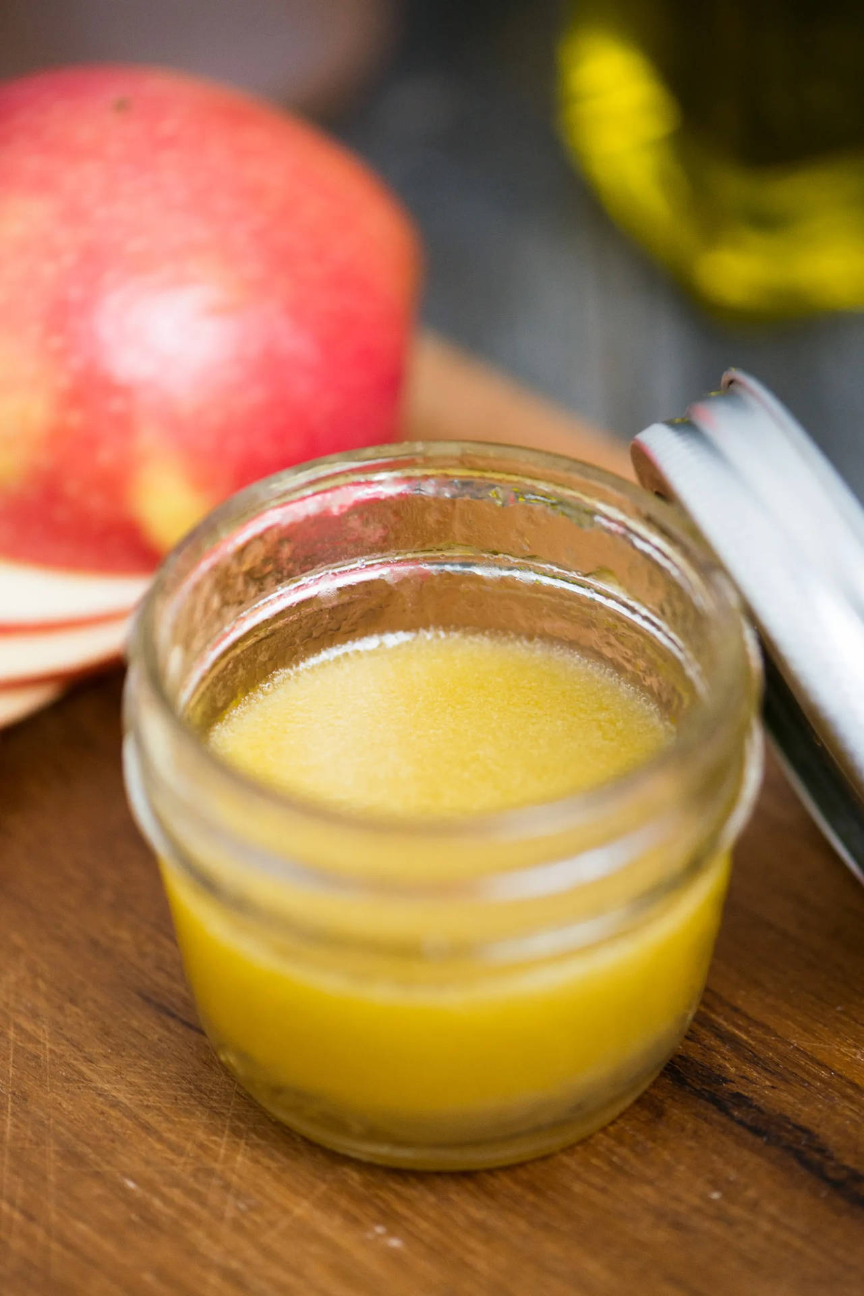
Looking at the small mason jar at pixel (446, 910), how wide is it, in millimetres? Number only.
68
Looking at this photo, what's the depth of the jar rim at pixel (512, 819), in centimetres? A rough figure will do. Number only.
25
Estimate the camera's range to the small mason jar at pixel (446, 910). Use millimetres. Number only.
253
